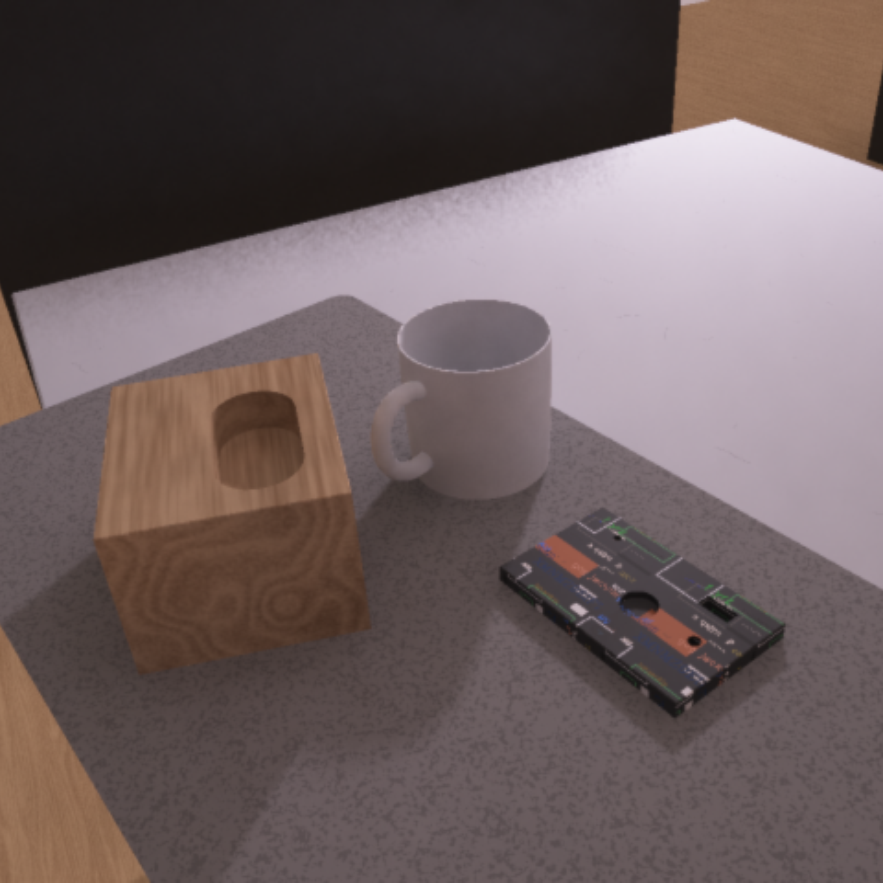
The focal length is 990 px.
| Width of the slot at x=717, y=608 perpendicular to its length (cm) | 0.7 cm |
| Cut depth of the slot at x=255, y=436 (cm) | 2.1 cm |
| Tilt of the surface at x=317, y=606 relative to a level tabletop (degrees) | 90 deg |
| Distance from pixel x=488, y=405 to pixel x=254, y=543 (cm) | 14.0 cm |
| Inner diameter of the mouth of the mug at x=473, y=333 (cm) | 7.6 cm |
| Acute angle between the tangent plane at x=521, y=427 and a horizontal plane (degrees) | 89 deg |
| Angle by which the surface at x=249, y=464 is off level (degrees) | 0 deg |
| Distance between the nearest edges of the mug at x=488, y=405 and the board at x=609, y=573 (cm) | 4.5 cm |
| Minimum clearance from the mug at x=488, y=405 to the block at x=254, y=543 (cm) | 1.7 cm |
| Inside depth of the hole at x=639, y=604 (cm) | 0.4 cm |
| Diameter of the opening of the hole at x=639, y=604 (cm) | 1.7 cm |
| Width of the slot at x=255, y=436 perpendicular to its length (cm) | 4.0 cm |
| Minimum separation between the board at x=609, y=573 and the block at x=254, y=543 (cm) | 6.4 cm |
